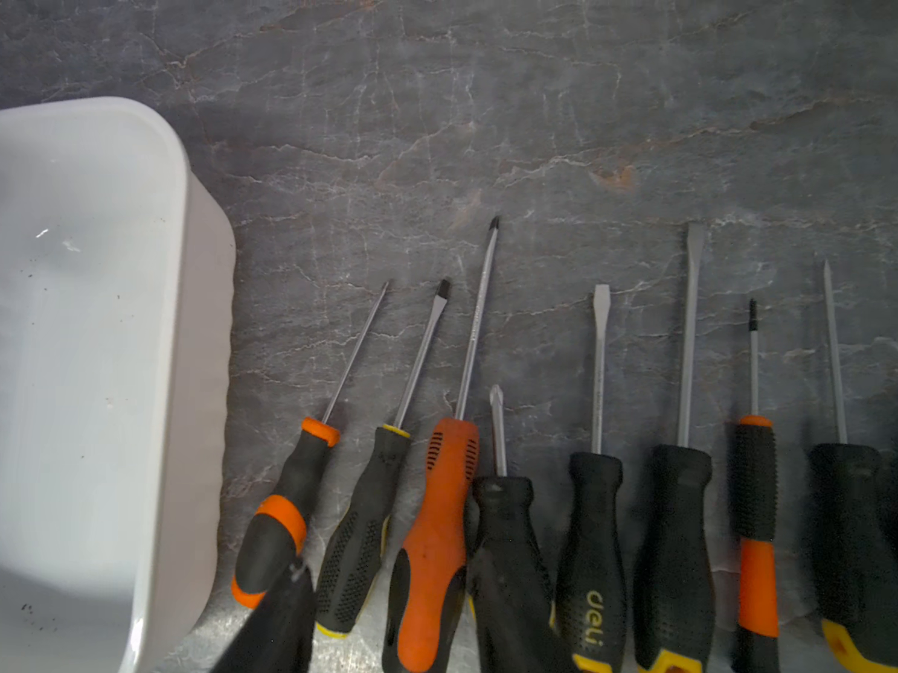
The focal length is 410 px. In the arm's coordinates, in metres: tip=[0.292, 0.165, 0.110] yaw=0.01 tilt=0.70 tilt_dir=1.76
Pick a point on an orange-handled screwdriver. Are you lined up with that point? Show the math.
Orange-handled screwdriver: pixel (438, 533)
Going straight down, the gripper lands at: (419, 527)
Error right in the picture ~ 0.009 m
Error up in the picture ~ -0.002 m
Picture right, in the arm's axes = (cos(yaw), sin(yaw)) = (cos(0.01), sin(0.01)) = (1.000, 0.010)
Picture up, in the arm's axes = (-sin(yaw), cos(yaw)) = (-0.010, 1.000)
Move = error right * picture right + error up * picture up = 0.009 * (1.000, 0.010) + (-0.002) * (-0.010, 1.000) = (0.009, -0.002) m
New position = tip + move = (0.292, 0.165) + (0.009, -0.002) = (0.301, 0.163) m
Length of the move = sqrt(0.009**2 + (-0.002)**2) = 0.009 m
Lined up (within 0.02 m)? 0.009 < 0.02, so yes
